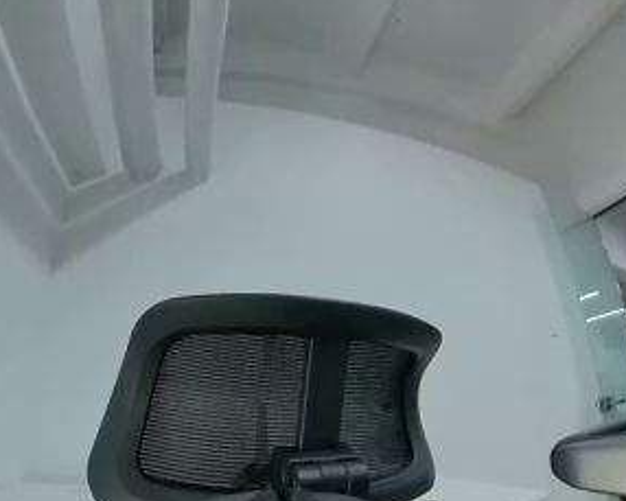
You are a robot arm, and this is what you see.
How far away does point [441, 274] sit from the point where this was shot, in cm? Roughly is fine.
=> 144 cm.
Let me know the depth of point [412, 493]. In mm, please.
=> It's 261 mm away.
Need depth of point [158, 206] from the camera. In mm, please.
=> The depth is 1168 mm.
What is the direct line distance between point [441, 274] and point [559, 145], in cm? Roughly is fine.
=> It's about 204 cm.
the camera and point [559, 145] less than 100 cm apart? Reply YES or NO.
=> NO.
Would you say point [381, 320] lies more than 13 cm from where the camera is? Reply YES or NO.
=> YES.
